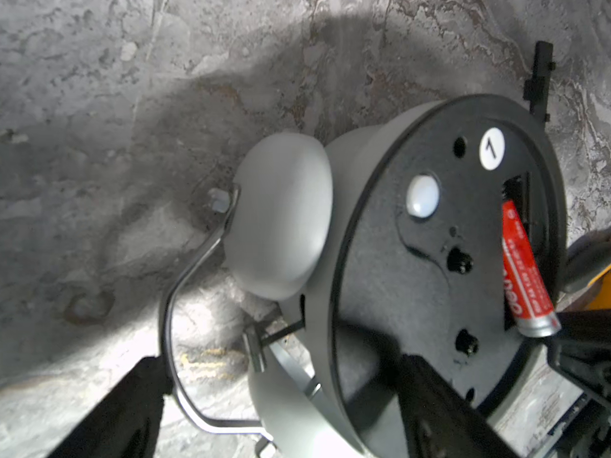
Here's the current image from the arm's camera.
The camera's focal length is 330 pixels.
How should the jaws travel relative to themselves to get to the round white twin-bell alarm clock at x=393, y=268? The displacement from the fingertips to the round white twin-bell alarm clock at x=393, y=268 in the end-effector frame is 3.0 centimeters to the right, 2.8 centimeters up and 1.2 centimeters forward.
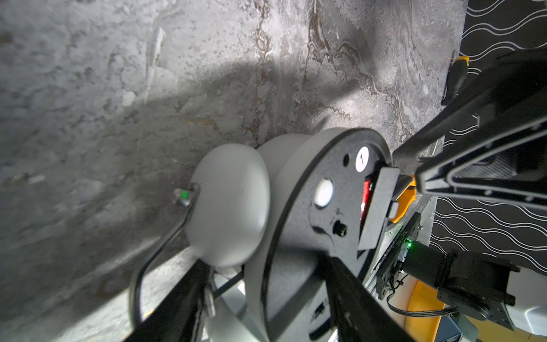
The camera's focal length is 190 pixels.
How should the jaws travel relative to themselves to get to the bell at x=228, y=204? The displacement from the fingertips to the bell at x=228, y=204 in the end-effector frame is 1.4 centimeters to the left, 4.5 centimeters up and 0.9 centimeters back.
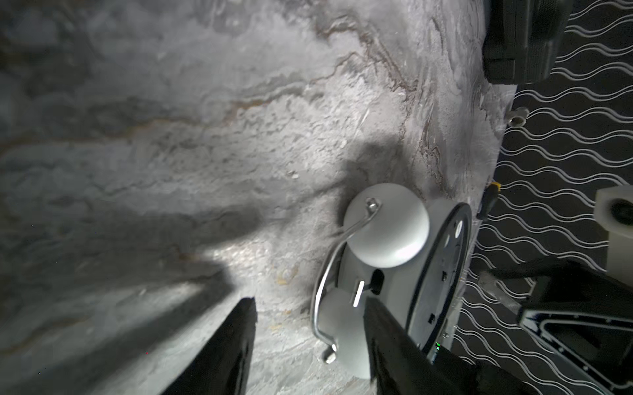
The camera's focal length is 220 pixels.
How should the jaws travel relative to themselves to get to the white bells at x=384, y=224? The displacement from the fingertips to the white bells at x=384, y=224 in the end-effector frame is 4.0 centimeters to the right, 1.6 centimeters up and 3.7 centimeters forward.
